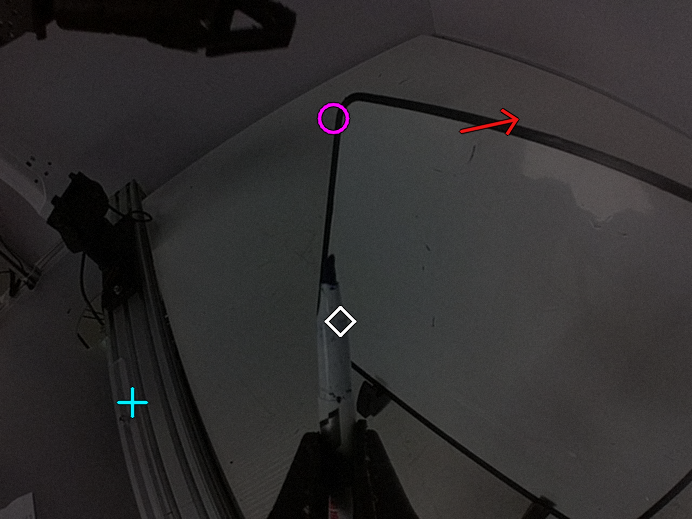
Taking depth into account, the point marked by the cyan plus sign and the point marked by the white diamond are 38 cm apart.
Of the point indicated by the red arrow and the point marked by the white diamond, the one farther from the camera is the point indicated by the red arrow.
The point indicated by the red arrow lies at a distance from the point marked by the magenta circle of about 30 cm.
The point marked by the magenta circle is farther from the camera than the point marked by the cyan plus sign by 24 cm.
